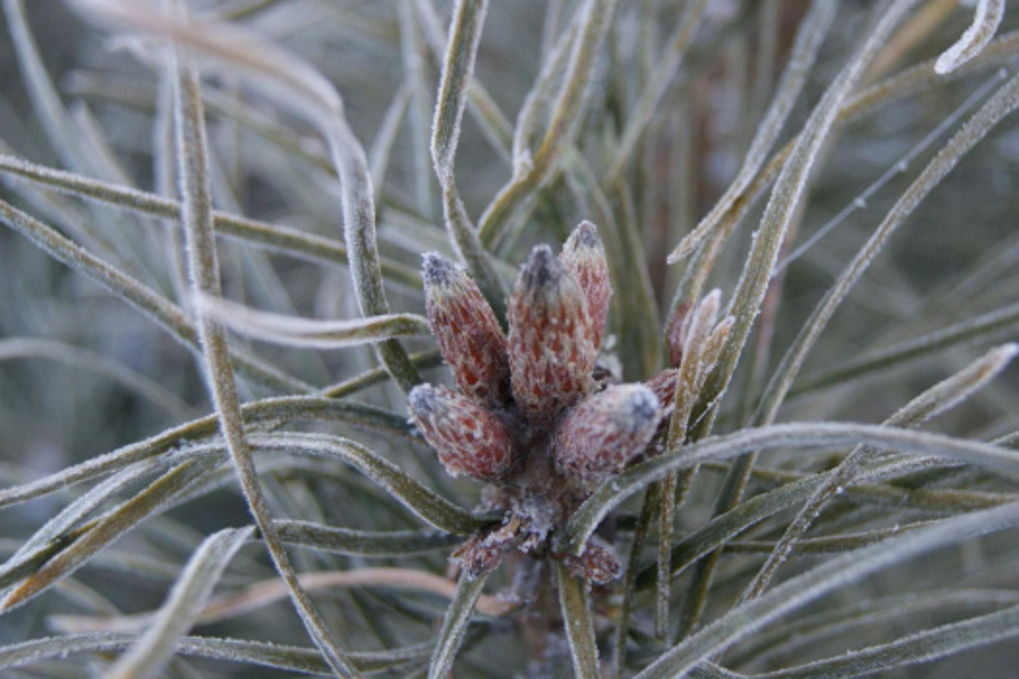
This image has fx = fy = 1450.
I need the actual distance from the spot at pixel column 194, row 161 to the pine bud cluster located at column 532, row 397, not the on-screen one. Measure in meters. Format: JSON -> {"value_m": 0.033}
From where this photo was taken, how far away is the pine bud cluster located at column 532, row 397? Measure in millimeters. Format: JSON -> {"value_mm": 116}
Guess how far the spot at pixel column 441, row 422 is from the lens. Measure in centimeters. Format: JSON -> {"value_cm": 11.1}
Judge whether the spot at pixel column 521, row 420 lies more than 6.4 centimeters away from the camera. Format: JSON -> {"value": true}
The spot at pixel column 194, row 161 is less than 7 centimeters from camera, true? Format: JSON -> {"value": false}
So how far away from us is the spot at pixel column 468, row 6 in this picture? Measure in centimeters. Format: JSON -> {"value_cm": 10.5}
